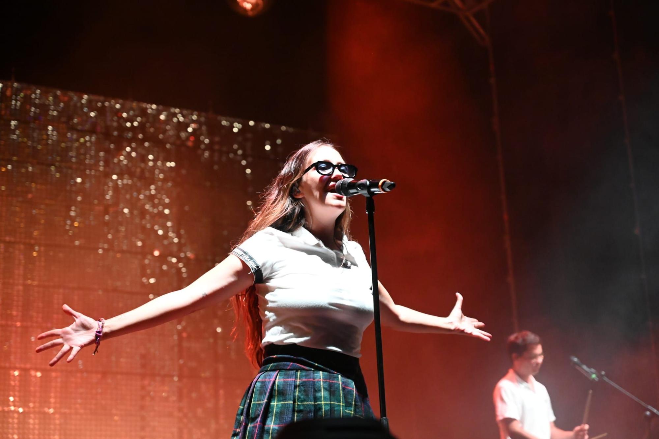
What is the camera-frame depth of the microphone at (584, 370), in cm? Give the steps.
Edge pixels: (570, 359), (599, 379)
Physical span parallel to the image plane: about 22.0 cm
Span in the image = sqrt((599 - 570)^2 + (379 - 359)^2) = 35 px
Focal length: about 720 px
Distance from the camera = focal length * physical span / span in the image = 720 * 22.0 / 35 = 452.6 cm
